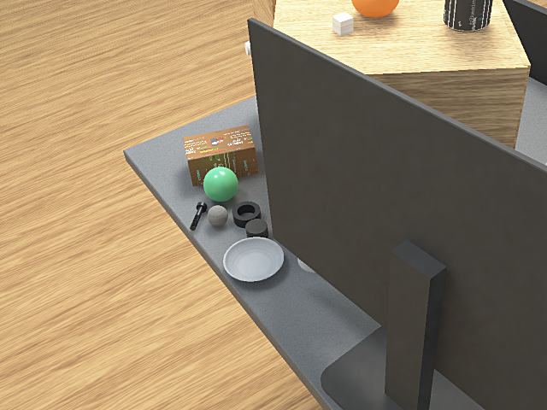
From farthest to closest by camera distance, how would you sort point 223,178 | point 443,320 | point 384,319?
point 223,178 → point 384,319 → point 443,320

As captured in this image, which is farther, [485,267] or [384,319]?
[384,319]

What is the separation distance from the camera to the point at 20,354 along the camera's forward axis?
2.19 meters

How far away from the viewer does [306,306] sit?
1.03 metres

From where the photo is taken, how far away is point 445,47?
0.94 m

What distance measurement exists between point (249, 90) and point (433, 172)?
2690mm

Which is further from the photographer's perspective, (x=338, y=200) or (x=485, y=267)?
(x=338, y=200)

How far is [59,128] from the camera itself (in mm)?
3158

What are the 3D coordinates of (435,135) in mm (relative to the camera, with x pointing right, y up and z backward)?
(147, 63, -616)

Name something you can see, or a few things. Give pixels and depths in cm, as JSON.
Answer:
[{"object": "bolt", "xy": [199, 212], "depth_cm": 119.4}, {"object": "ball", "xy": [220, 184], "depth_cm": 118.8}]

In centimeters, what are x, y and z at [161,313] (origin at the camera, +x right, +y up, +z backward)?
(-37.4, -36.3, -226.7)

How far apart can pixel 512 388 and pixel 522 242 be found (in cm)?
20.0

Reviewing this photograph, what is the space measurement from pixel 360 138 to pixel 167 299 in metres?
1.71

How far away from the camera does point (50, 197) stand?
277.9 centimetres

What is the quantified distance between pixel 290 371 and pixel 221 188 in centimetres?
102.5

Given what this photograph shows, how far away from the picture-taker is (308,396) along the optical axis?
198.1cm

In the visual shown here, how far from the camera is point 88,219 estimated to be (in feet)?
8.72

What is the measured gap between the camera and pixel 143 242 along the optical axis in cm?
253.4
